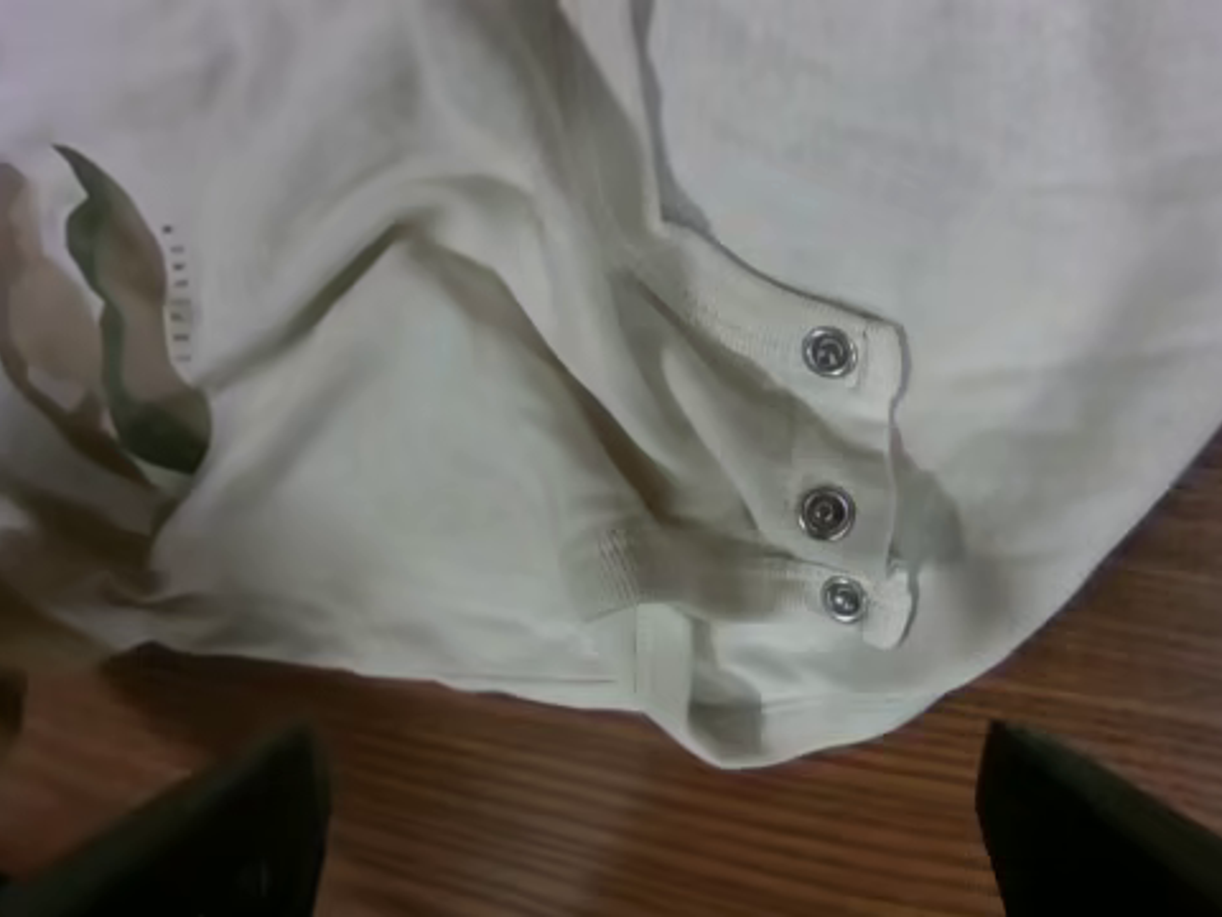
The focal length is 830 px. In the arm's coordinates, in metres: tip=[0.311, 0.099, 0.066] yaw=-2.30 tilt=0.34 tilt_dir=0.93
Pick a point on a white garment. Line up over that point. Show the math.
White garment: at (1045, 189)
Where the gripper would land: (799, 484)
Error right in the image ≈ 0.033 m
Error up in the image ≈ 0.055 m
Image right, in the arm's axes = (cos(yaw), sin(yaw)) = (cos(-2.30), sin(-2.30)) = (-0.666, -0.746)
Image up, in the arm's axes = (-sin(yaw), cos(yaw)) = (0.746, -0.666)
Move = error right · image right + error up · image up = 0.033 · (-0.666, -0.746) + 0.055 · (0.746, -0.666) = (0.019, -0.061) m
Target = tip + move = (0.311, 0.099) + (0.019, -0.061) = (0.330, 0.038) m
Length of the move = √(0.019² + (-0.061)²) = 0.064 m
Lined up to begin with (within 0.02 m)? 0.064 ≥ 0.02, so no
